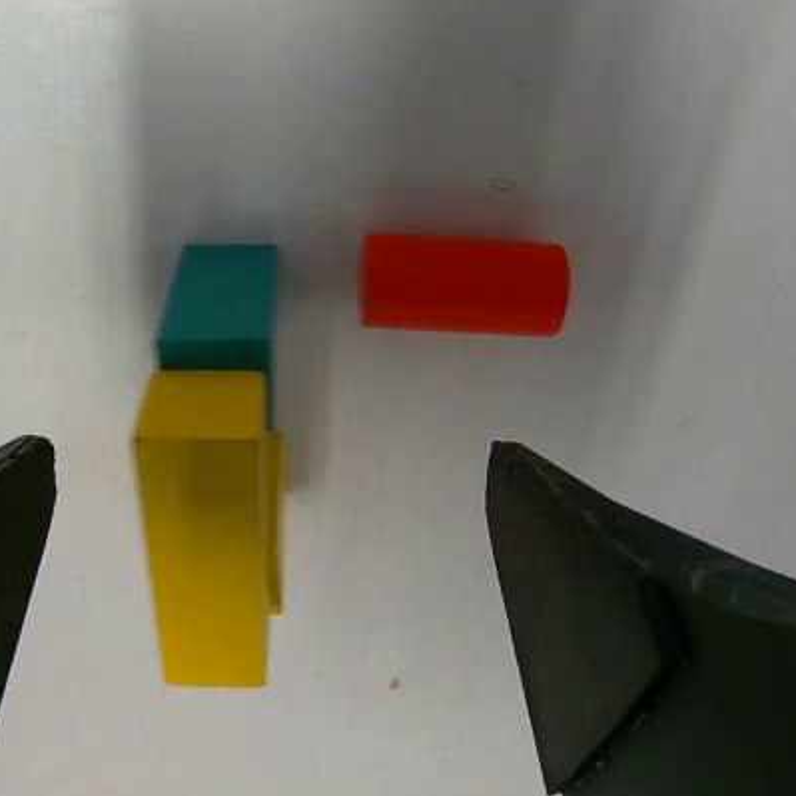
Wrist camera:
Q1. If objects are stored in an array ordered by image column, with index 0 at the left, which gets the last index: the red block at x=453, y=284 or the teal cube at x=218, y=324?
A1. the red block

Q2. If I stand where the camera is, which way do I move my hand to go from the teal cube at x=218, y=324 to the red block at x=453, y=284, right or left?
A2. right

